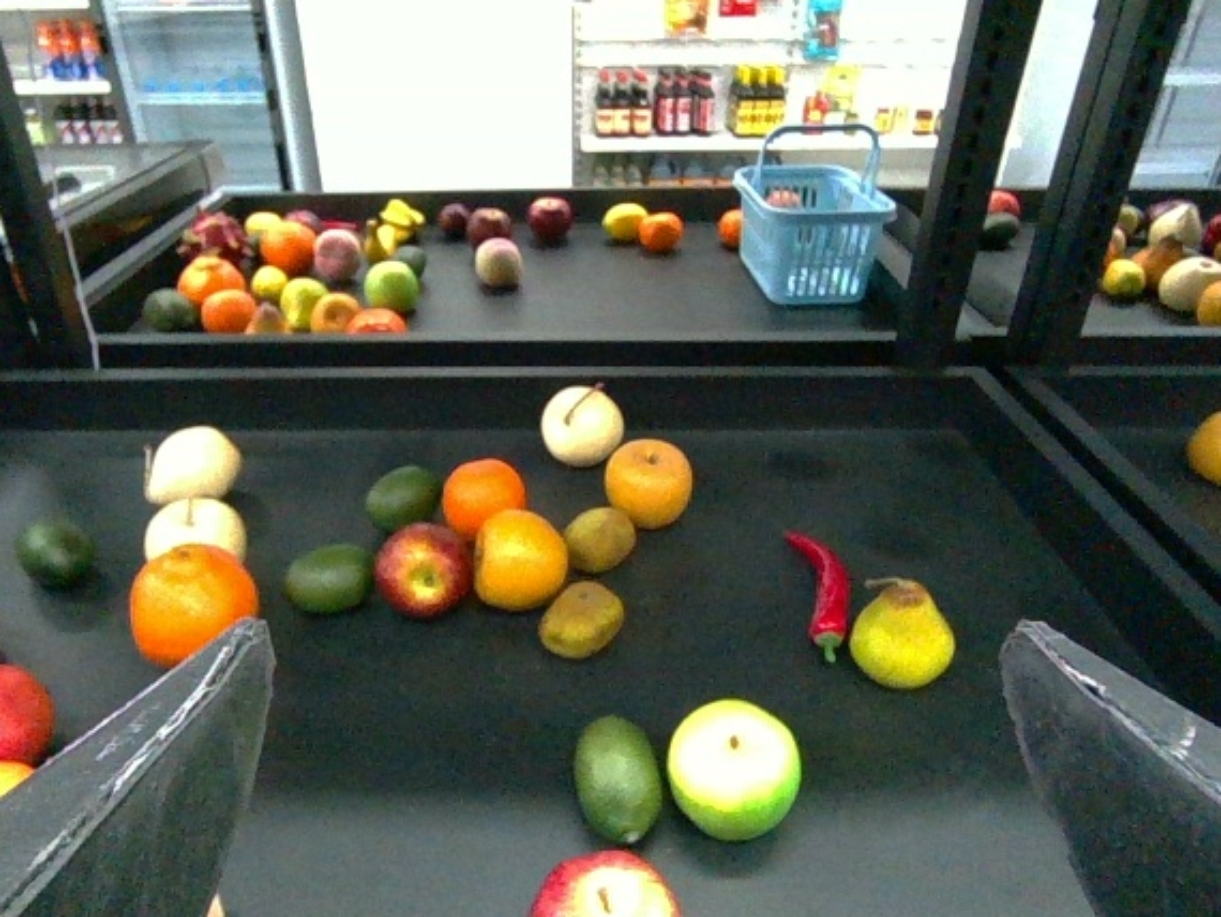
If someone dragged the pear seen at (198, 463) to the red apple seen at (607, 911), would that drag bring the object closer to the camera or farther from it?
closer
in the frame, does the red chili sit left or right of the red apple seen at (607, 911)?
right
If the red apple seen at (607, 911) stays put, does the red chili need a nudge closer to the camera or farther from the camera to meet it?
closer
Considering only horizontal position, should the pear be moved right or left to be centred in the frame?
right
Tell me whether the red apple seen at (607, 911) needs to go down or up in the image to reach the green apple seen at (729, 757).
up
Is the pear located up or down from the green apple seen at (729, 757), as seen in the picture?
up
